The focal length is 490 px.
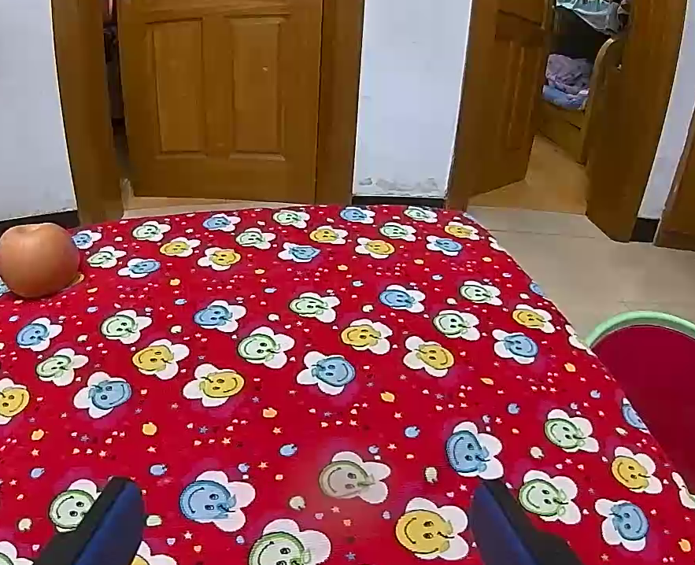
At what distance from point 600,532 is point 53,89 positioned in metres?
1.716

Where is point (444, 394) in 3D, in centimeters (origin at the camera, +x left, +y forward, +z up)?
(-6.3, 29.9, -7.0)

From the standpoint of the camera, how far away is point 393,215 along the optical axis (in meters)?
0.536

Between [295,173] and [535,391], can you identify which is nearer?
[535,391]

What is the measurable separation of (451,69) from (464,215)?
1.162m

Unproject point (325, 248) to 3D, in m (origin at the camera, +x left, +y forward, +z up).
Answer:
(0.021, 0.457, 0.033)

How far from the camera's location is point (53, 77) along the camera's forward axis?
126.1 cm

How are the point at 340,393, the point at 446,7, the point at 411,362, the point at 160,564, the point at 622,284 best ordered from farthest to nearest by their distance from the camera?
the point at 622,284
the point at 446,7
the point at 411,362
the point at 340,393
the point at 160,564

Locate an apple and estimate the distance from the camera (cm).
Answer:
(37, 259), 34.5 cm

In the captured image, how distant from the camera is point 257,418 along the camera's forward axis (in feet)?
0.884

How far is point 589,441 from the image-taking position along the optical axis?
271 millimetres

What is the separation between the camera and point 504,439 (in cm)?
27.0

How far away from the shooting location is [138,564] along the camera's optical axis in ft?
0.595

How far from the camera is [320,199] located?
1796mm

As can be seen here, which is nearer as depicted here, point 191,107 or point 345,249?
point 345,249

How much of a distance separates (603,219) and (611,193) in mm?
138

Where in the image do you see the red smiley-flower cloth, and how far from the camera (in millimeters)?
[271, 432], 261 millimeters

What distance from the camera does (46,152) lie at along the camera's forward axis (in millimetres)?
1391

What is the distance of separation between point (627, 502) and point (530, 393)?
0.101 meters
